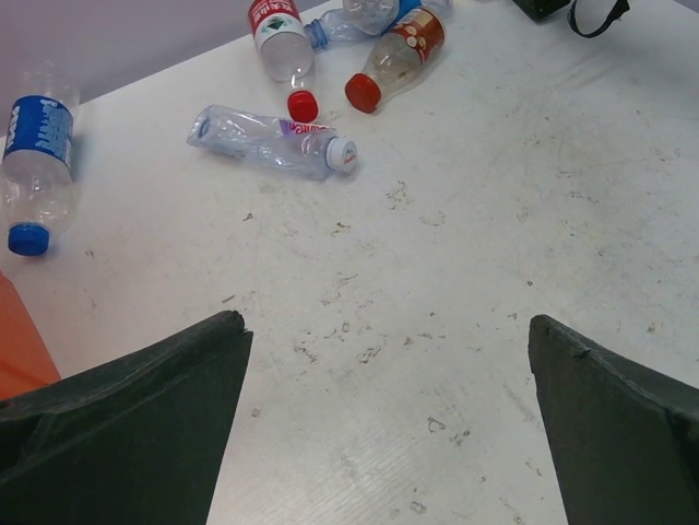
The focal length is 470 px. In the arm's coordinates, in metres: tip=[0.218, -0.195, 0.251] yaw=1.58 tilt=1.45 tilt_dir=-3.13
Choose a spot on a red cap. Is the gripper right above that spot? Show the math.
Red cap: pixel (364, 93)
Going straight down, the gripper lands at: (397, 464)
Offset right in the picture ≈ -0.042 m
Offset up in the picture ≈ 0.378 m
Picture right, in the arm's axes = (cos(yaw), sin(yaw)) = (cos(1.58), sin(1.58)) = (-0.009, 1.000)
Picture up, in the arm's axes = (-sin(yaw), cos(yaw)) = (-1.000, -0.009)
Move = offset right × picture right + offset up × picture up = -0.042 × (-0.009, 1.000) + 0.378 × (-1.000, -0.009) = (-0.378, -0.045) m
Goal = tip + move = (0.218, -0.195) + (-0.378, -0.045) = (-0.160, -0.240) m
Length of the move = √((-0.378)² + (-0.045)²) = 0.381 m
Lined up (within 0.02 m)? 0.381 ≥ 0.02, so no
